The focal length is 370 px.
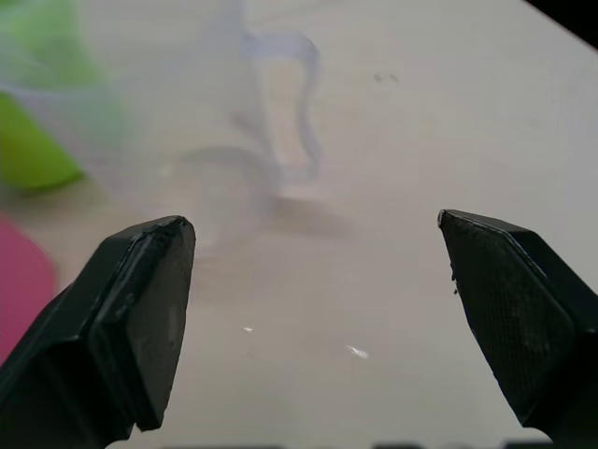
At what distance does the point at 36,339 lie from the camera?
0.054 m

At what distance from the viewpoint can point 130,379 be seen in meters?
0.062

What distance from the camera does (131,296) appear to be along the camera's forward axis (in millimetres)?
61

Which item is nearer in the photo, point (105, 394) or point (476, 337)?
point (105, 394)

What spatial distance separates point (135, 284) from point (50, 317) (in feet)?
0.042

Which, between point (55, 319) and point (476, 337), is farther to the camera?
point (476, 337)

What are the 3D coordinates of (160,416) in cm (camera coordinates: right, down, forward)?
(-2.5, 3.6, 6.6)

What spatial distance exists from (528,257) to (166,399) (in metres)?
0.073

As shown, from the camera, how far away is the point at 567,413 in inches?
2.34

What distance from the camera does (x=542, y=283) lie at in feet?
0.201

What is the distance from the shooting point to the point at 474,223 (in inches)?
3.23

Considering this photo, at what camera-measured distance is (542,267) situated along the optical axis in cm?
6.4

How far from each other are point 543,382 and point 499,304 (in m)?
0.015

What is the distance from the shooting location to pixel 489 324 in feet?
0.251

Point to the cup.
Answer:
[205, 122]

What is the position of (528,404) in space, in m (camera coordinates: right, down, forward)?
(0.041, 0.033, 0.065)
